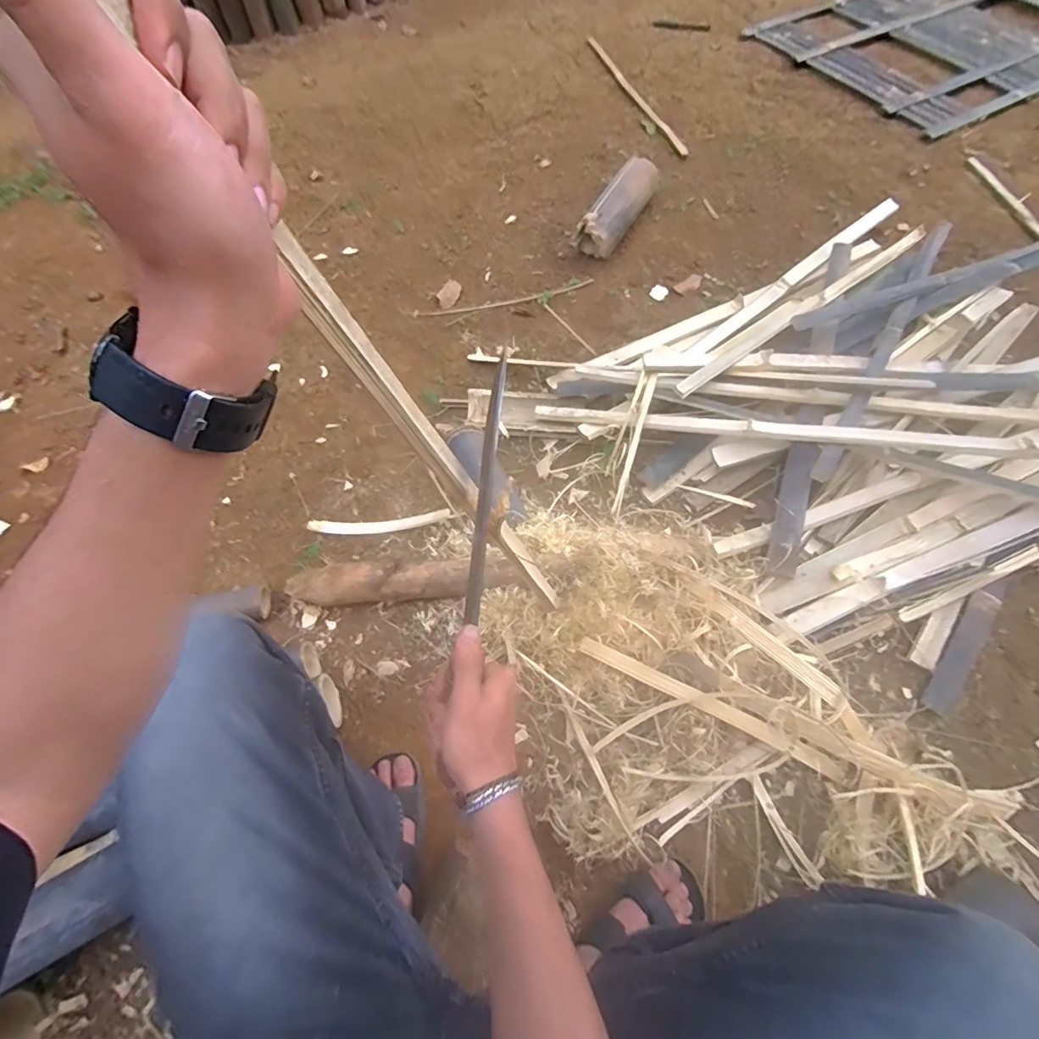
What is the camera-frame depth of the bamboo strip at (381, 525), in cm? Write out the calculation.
Opposite edges: (306, 529), (454, 515)
Actual size across the view ≈ 27.8 cm
Size in pixels = sqrt((454 - 306)^2 + (529 - 515)^2) = 149 px
Focal length ≈ 500 px
Depth = focal length * actual size / size in pixels = 500 * 27.8 / 149 = 93.3 cm
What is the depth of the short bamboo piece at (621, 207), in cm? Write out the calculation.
Opposite edges: (651, 161), (583, 254)
Actual size across the view ≈ 30.8 cm
Size in pixels = sqrt((651 - 583)^2 + (254 - 161)^2) = 115 px
Depth = focal length * actual size / size in pixels = 500 * 30.8 / 115 = 133.9 cm
